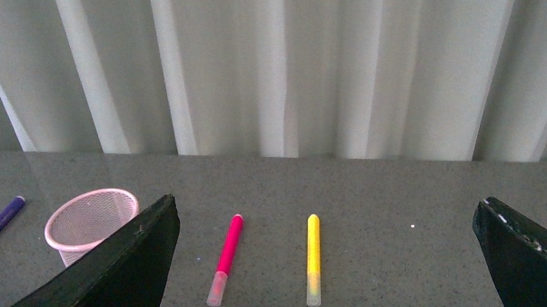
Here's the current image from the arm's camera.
1. Which side edge of the frame is the cup closest to: right or left?
left
2. Suppose the cup gets nudged to the right in the picture; would it end up more centred?
yes
